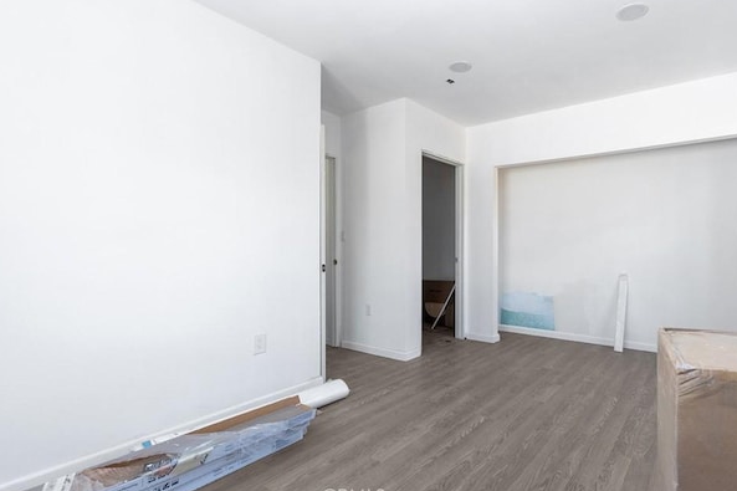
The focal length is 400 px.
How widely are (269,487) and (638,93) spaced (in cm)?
438

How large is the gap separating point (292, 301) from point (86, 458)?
1.44 metres

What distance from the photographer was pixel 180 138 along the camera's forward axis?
2.40 m

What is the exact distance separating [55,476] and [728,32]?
4775 millimetres

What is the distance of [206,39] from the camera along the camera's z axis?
2.53 m

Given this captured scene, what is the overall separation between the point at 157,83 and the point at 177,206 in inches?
27.5

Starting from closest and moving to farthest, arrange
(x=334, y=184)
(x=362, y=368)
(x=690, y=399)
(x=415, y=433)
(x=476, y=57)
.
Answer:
(x=690, y=399) < (x=415, y=433) < (x=476, y=57) < (x=362, y=368) < (x=334, y=184)

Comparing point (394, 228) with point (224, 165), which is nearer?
point (224, 165)

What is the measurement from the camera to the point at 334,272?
15.1ft

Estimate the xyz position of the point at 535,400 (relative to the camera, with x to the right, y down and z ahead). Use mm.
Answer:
(1227, 1142, 2959)

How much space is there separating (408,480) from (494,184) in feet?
11.9

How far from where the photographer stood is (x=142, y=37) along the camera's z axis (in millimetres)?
2242

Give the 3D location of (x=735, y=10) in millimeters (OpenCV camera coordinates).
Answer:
(2281, -1461, 2461)

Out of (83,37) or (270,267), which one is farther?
(270,267)

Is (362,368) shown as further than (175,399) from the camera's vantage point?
Yes

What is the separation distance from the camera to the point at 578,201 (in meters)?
4.74

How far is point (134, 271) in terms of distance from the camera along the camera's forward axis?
2.21 m

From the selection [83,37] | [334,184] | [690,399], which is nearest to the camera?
[690,399]

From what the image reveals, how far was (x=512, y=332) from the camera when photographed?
5.20 meters

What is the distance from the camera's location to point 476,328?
4.93m

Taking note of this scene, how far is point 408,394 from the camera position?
3.11 m

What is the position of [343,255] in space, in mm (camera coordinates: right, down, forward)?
(-278, 112, 4573)

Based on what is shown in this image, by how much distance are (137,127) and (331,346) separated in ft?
10.1
